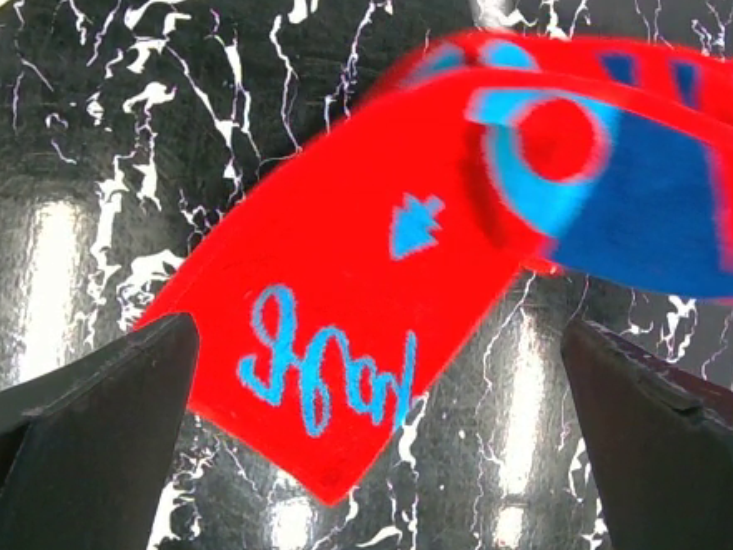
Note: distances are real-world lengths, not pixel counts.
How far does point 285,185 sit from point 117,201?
0.07 meters

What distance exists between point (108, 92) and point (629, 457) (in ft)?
0.86

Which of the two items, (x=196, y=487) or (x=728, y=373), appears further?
(x=728, y=373)

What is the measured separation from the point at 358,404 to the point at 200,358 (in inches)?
3.18

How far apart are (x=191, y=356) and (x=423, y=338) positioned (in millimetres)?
198

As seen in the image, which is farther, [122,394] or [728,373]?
[728,373]

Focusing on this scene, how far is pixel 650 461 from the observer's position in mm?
101

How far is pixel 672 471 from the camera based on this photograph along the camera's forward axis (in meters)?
0.09

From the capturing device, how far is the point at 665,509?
0.10 metres

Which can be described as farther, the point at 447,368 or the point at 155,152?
the point at 447,368

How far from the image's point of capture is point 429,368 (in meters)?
0.34

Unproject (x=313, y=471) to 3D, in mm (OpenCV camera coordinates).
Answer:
(-26, 96, 323)

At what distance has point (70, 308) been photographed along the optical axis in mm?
292

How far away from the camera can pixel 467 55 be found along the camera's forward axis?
30.2 cm

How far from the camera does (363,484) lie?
339mm

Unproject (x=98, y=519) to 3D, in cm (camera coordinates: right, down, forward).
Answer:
(-4.1, 3.7, 10.2)

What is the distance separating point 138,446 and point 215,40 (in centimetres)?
22.8

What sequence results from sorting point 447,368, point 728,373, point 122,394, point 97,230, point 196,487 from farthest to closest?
point 728,373 → point 447,368 → point 196,487 → point 97,230 → point 122,394

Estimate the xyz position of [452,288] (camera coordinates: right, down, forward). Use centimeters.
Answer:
(4.4, 0.7, 33.2)

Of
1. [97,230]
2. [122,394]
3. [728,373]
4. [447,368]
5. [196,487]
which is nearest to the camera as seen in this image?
[122,394]

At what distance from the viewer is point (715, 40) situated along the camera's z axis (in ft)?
1.21

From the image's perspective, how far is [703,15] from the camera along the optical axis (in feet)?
1.20

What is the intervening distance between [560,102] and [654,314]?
0.562ft
